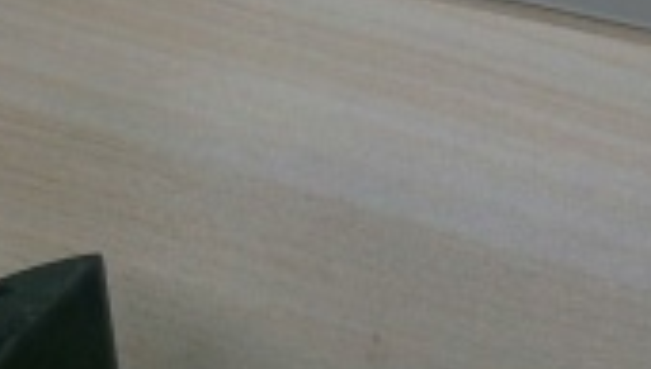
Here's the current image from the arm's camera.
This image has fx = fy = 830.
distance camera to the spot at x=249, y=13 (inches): 5
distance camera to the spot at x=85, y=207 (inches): 5
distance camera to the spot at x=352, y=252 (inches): 4
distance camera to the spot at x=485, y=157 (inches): 4
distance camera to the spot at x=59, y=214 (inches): 5
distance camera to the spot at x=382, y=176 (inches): 4
